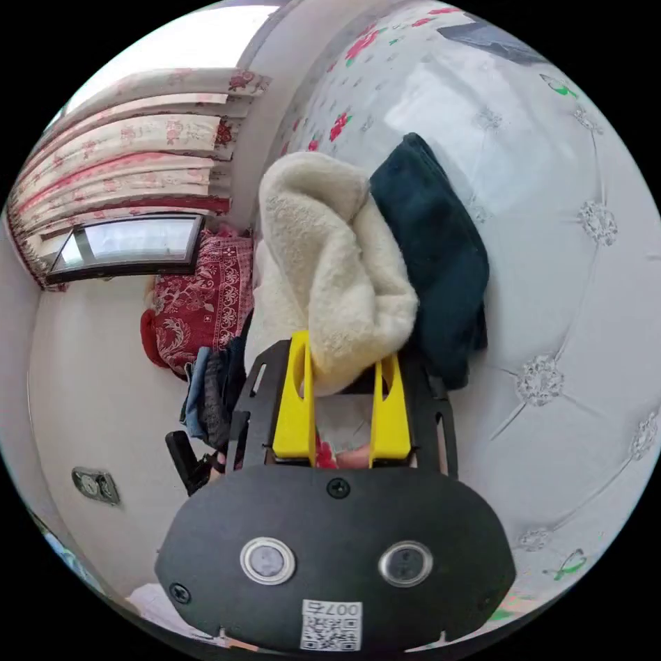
Question: Where along the depth axis is the spot at x=213, y=204, counting from the camera? (in cm) No need to be exact. Don't use digits.
Answer: ninety centimetres

Question: Camera distance of the spot at x=218, y=206? (in cm) No need to be exact. Don't use digits.
Answer: ninety-two centimetres

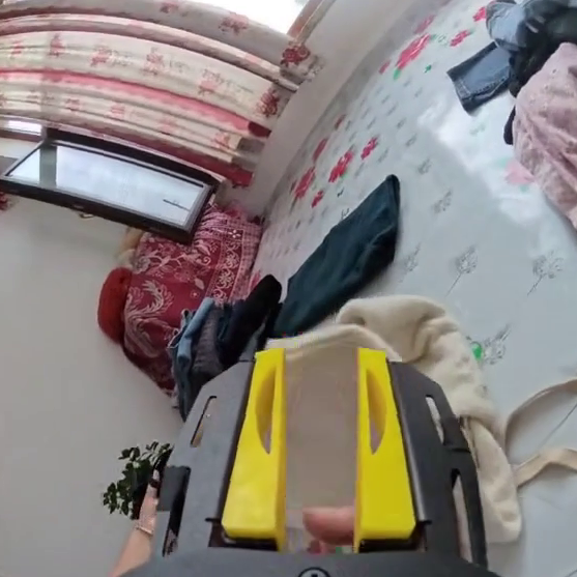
Question: Where along the depth axis is the spot at x=363, y=209, counting from the camera? (in cm) No need to be exact. Don't use digits.
Answer: sixty centimetres

Question: Camera distance of the spot at x=555, y=326? (in cm) No need to be exact. Don't use digits.
Answer: twenty centimetres

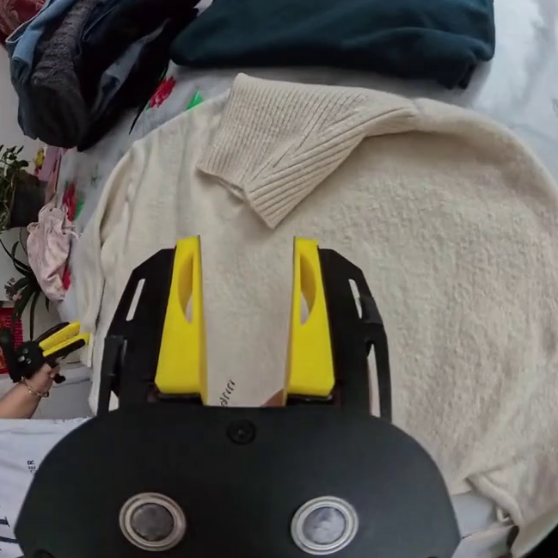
Question: Where along the depth axis is the spot at x=367, y=230, counting from the camera? (in cm) No need to be exact. Don't use digits.
Answer: eighteen centimetres

Question: Camera distance of the spot at x=211, y=335? (in cm) No need to be exact. Don't use digits.
Answer: twenty-three centimetres

